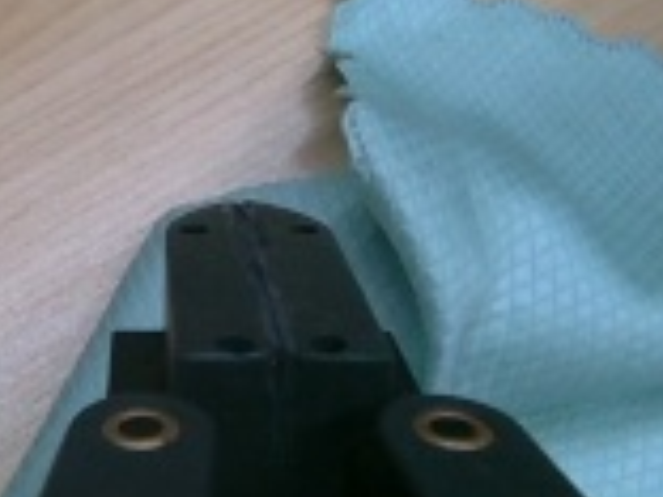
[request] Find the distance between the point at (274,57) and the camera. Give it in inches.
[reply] It's 7.5 inches away.
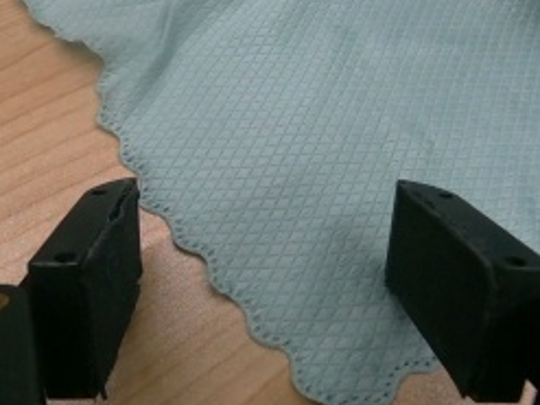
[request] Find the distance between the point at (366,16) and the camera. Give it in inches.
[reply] It's 6.1 inches away.
